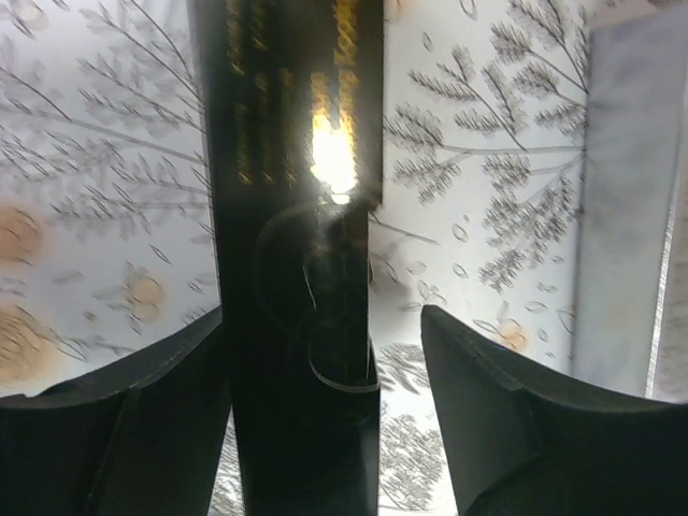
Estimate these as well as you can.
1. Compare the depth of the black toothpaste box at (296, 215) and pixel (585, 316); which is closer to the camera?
The black toothpaste box at (296, 215)
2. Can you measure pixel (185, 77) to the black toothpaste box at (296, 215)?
Around 2.7 inches
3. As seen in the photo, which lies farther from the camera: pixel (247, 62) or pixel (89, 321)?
Pixel (89, 321)
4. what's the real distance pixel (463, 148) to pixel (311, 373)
Around 3.8 inches
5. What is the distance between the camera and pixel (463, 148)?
Around 5.9 inches
